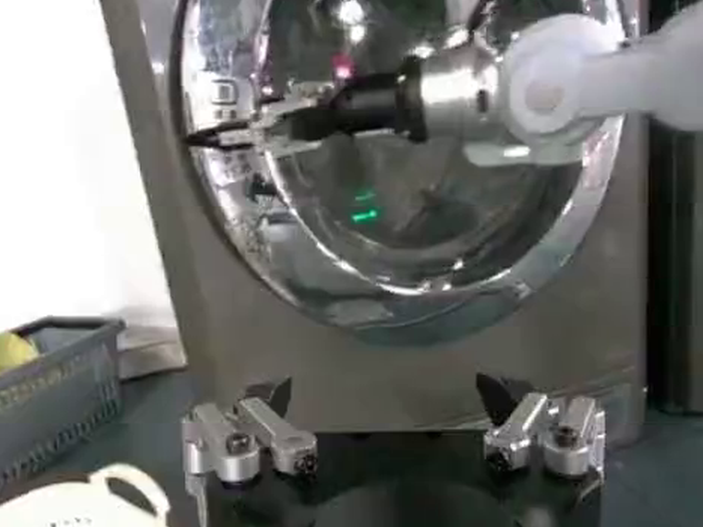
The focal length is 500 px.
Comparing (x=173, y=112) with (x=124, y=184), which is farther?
(x=124, y=184)

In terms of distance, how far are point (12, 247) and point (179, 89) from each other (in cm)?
101.8

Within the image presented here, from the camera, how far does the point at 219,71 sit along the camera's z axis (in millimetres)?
545

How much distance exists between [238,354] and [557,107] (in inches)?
18.47

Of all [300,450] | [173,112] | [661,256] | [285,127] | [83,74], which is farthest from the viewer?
[83,74]

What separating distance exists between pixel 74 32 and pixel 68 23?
0.022 metres

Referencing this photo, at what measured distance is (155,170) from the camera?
58.5cm

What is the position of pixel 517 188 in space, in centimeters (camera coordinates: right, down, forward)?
(22.3, -10.0, 66.2)

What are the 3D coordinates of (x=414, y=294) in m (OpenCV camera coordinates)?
(0.080, 0.039, 0.621)

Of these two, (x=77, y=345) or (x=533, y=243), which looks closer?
(x=533, y=243)

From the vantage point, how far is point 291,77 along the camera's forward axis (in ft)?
1.948

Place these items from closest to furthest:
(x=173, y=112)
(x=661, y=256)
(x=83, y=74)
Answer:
(x=173, y=112), (x=661, y=256), (x=83, y=74)

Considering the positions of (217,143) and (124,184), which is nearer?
(217,143)

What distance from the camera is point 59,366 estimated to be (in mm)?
1047

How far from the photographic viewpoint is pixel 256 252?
0.586m

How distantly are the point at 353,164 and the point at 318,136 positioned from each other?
0.244m

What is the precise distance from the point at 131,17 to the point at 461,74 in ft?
1.270

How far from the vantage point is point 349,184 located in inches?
24.76

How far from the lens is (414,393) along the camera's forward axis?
0.689 meters

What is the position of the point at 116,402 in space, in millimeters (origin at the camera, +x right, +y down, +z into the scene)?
(-570, 339, 1212)

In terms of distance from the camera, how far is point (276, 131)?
37.6cm

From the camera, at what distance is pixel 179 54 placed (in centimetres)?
54.2

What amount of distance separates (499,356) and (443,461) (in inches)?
22.97
